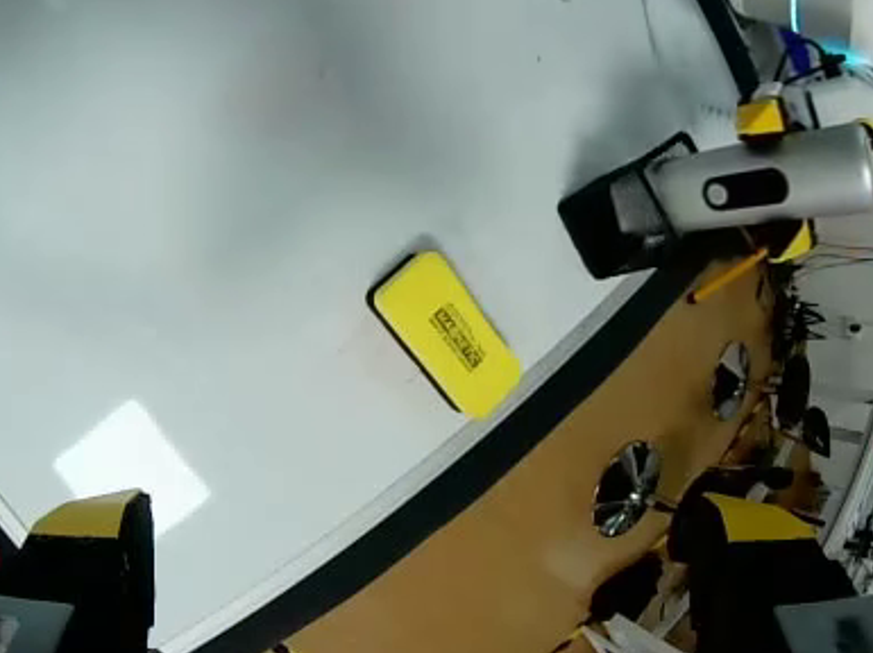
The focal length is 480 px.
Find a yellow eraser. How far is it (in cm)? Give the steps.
Position in the image: (422, 302)
Edge pixels: (415, 362), (481, 311)
Size in pixels = √((481 − 415)² + (362 − 311)²) = 83 px
Physical size ≈ 5.3 cm
Distance = focal length × physical size / size in pixels = 480 × 5.3 / 83 = 30.7 cm
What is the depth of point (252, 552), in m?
0.27
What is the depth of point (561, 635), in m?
1.46
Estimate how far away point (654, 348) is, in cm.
159.1
